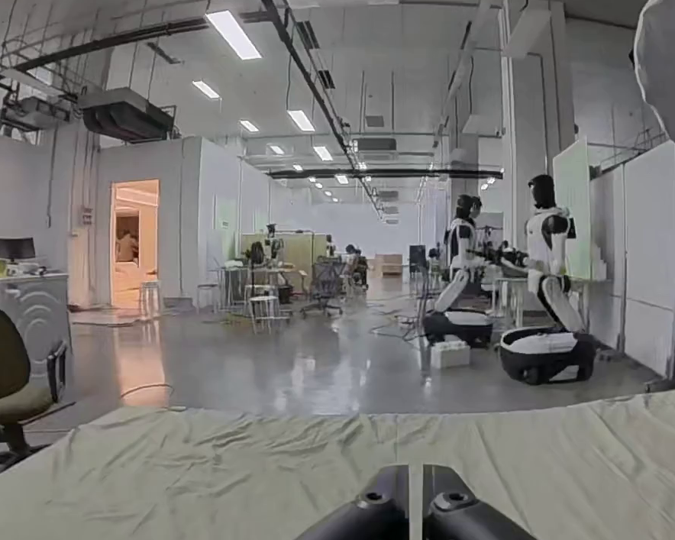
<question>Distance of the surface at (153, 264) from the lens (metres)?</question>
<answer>7.47 m.</answer>
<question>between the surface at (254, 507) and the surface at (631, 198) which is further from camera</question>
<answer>The surface at (631, 198).</answer>
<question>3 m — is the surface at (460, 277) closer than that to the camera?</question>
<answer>No.</answer>
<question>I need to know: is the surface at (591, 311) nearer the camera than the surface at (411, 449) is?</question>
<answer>No.</answer>
